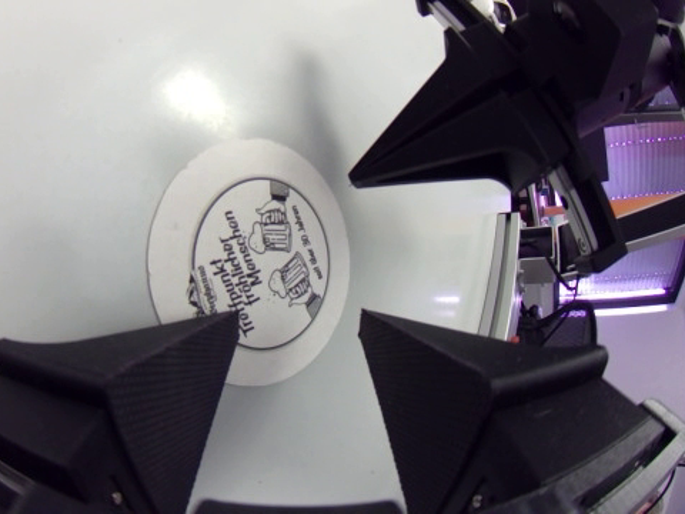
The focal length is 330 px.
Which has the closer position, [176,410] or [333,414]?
[176,410]

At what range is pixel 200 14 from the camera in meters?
0.10

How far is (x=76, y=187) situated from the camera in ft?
0.23

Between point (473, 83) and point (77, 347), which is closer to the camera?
point (77, 347)

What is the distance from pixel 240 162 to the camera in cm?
11.8

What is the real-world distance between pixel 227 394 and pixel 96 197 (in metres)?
0.09

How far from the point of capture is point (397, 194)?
0.706 ft

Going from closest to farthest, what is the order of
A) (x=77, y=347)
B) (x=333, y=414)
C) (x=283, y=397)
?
(x=77, y=347), (x=283, y=397), (x=333, y=414)

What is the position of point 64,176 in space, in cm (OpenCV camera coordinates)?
(-8.1, -2.3, 6.7)

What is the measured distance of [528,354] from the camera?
0.204 feet

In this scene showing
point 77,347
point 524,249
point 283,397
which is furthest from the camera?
point 524,249

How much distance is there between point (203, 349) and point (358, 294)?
10.1 centimetres

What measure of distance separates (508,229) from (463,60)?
40.7 cm

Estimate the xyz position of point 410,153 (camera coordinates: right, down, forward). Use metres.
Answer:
(0.028, -0.041, 0.126)

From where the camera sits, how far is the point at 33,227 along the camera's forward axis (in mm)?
60

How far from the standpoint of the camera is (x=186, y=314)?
0.10 meters

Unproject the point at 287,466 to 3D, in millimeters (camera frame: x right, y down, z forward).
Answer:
(-23, 104, 134)

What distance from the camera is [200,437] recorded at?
0.09 m

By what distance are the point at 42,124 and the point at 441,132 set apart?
14.2 cm

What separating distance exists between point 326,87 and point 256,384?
0.15 meters

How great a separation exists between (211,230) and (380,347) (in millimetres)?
73

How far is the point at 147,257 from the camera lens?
9.0 centimetres
